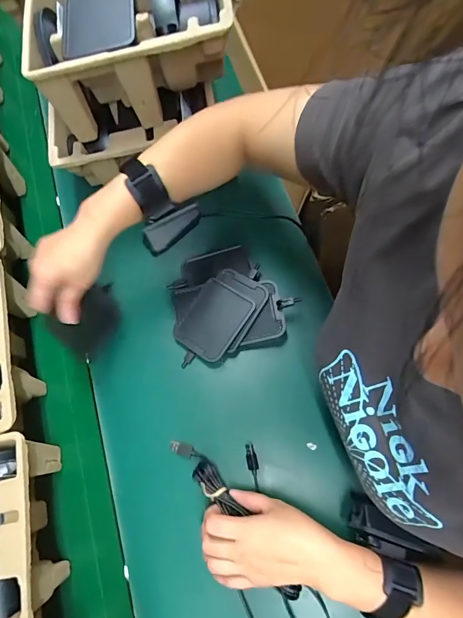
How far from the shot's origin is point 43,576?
1.159 feet

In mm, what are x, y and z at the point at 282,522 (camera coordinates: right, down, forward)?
(48, 207, 342)

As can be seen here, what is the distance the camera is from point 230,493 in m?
0.40

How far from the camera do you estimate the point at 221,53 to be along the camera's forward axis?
0.43m

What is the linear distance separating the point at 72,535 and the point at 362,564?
352 millimetres

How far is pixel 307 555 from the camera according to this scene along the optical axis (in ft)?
1.08

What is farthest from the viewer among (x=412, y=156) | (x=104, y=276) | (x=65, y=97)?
(x=104, y=276)

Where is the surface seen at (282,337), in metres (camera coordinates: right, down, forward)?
(0.063, 0.038, 0.481)

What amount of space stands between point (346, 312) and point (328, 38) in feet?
2.42

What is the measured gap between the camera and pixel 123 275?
1.782 ft

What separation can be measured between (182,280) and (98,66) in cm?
26.0

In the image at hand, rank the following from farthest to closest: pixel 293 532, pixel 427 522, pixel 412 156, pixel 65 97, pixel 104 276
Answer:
pixel 104 276 > pixel 65 97 > pixel 293 532 > pixel 427 522 > pixel 412 156

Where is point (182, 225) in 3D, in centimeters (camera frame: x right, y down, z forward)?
(-5.7, -9.4, 42.2)

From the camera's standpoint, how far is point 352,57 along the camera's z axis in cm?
93.1

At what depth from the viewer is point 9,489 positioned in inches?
13.99

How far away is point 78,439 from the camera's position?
0.50 metres

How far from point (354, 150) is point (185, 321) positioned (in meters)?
0.29

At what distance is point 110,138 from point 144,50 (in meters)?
0.13

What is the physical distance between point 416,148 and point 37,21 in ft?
1.45

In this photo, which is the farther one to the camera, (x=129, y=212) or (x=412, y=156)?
(x=129, y=212)

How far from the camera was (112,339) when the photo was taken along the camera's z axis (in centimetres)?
55.2

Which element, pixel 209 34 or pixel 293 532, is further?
pixel 209 34

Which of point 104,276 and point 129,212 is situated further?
point 104,276
